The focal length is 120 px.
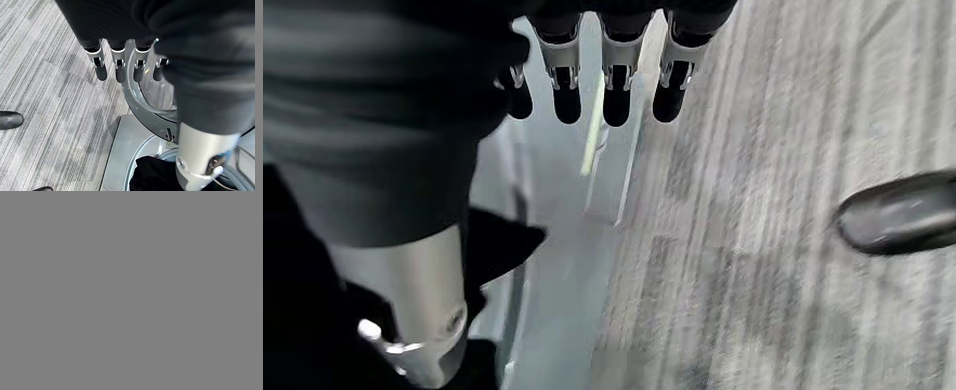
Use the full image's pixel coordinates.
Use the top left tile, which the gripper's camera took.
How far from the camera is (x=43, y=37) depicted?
0.530 meters

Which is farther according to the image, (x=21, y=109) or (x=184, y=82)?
(x=21, y=109)

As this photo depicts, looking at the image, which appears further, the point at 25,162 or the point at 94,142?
the point at 94,142

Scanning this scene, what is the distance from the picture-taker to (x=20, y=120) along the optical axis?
1.517 feet

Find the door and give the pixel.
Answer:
(147, 108)

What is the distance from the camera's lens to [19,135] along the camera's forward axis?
18.25 inches

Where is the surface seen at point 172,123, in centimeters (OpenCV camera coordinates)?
(14.0, 7.0, 41.7)

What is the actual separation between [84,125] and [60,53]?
35.2 cm

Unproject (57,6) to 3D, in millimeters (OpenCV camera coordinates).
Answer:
(-335, -448, 572)

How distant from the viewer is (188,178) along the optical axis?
121 millimetres

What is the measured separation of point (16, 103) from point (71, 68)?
0.841ft

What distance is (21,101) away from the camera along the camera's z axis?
472 mm

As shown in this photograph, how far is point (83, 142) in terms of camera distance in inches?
24.26

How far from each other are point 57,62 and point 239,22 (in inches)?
25.45

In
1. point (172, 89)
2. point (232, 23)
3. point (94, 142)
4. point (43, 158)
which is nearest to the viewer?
point (232, 23)

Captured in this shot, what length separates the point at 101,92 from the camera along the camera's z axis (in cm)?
69.1

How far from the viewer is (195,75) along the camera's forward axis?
0.055 metres

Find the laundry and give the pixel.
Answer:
[151,175]
